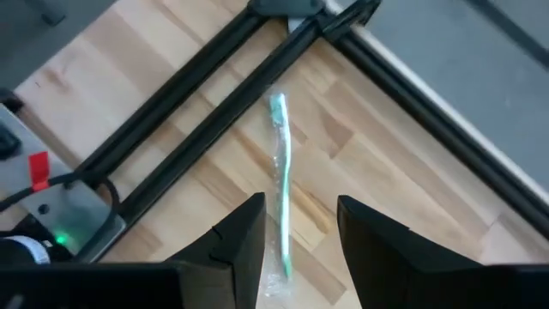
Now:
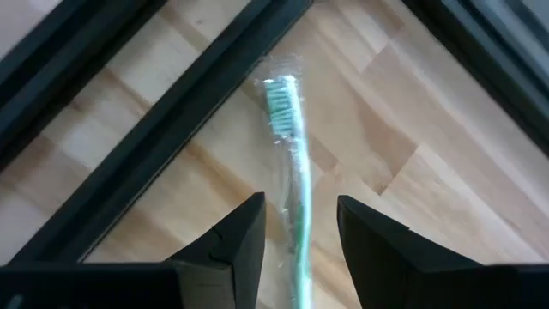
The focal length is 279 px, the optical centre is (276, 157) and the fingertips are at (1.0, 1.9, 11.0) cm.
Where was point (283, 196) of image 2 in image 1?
[276, 152]
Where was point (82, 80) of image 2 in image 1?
[186, 95]
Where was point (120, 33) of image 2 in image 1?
[205, 75]
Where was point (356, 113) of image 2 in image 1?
[318, 114]
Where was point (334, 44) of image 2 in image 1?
[307, 79]
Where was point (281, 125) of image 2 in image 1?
[277, 117]
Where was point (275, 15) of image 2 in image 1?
[275, 66]
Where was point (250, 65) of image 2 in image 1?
[262, 89]
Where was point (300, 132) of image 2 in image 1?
[286, 120]
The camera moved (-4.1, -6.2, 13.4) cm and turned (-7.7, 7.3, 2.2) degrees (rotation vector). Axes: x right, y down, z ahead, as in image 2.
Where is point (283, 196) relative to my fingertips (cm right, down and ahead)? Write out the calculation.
Match in image 1: (276, 152)
Lens distortion: small
With the camera's turn undone = (276, 152) rotated by (7.7, -7.3, -2.2) degrees = (239, 115)
Shift in y = 115 - 196 = -81 px
Pixels from centre = 115 - 157 = -42 px
Depth = (focal length · move down - pixels from centre · move ahead) / shift = (279 · (-6.2) - (-42) · 13.4) / (-81) = (-1729.8 - (-562.8)) / (-81) = -1167 / (-81) = 14.4 cm
Right of the camera = (x - centre x) · depth / focal length = (283 - 276) · 14.4 / 279 = 0.4 cm
Down from the camera = (y - centre y) · depth / focal length = (196 - 157) · 14.4 / 279 = 2.0 cm
Offset = (right, down, depth) - fingertips = (0.4, 2.0, 14.4) - (1.0, 1.9, 11.0) = (-0.6, 0.1, 3.4) cm
Would closing now pinch that exact spot? no
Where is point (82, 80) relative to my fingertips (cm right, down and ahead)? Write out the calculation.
Match in image 1: (186, 95)
Lens distortion: small
With the camera's turn undone = (186, 95) rotated by (7.7, -7.3, -2.2) degrees = (137, 54)
Shift in x = 137 - 82 = 55 px
Pixels from centre = 137 - 276 = -139 px
Depth = (focal length · move right - pixels from centre · move ahead) / shift = (279 · (-4.1) - (-139) · 13.4) / 55 = (-1143.9 - (-1862.6)) / 55 = 718.7 / 55 = 13.1 cm
Right of the camera = (x - centre x) · depth / focal length = (82 - 276) · 13.1 / 279 = -9.1 cm
Down from the camera = (y - centre y) · depth / focal length = (80 - 157) · 13.1 / 279 = -3.6 cm
Offset = (right, down, depth) - fingertips = (-9.1, -3.6, 13.1) - (1.0, 1.9, 11.0) = (-10.1, -5.5, 2.1) cm
Would closing now pinch that exact spot? no
